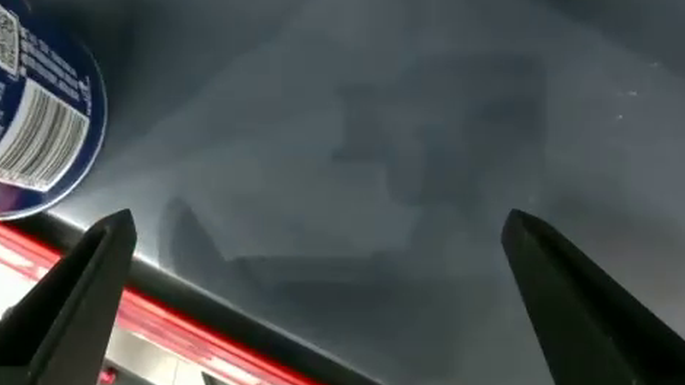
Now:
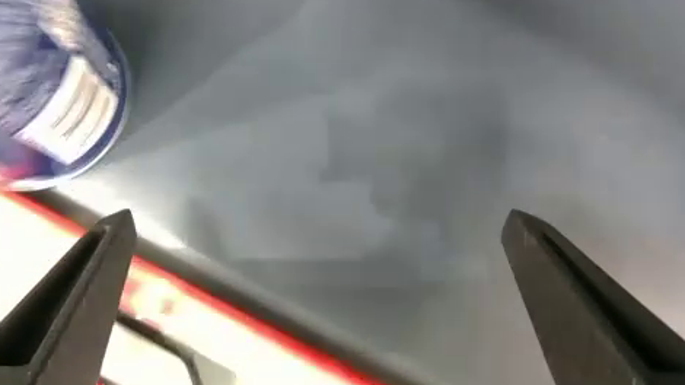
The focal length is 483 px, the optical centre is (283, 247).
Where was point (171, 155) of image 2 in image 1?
[158, 175]
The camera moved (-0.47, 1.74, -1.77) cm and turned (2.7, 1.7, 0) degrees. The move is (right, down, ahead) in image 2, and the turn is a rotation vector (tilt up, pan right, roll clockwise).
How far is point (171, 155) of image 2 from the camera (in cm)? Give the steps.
Same point in image 1: (158, 175)
Lens distortion: small
With the camera's turn undone = (158, 175) rotated by (-2.7, -1.7, 0) degrees = (143, 198)
Parallax in y = 198 - 155 = 43 px
Pixels from centre = 198 - 247 = -49 px
Depth = (focal length * move down - pixels from centre * move ahead) / parallax = (483 * 1.74 - (-49) * (-1.77)) / 43 = (840.42 - 86.73) / 43 = 753.69 / 43 = 17.5 cm
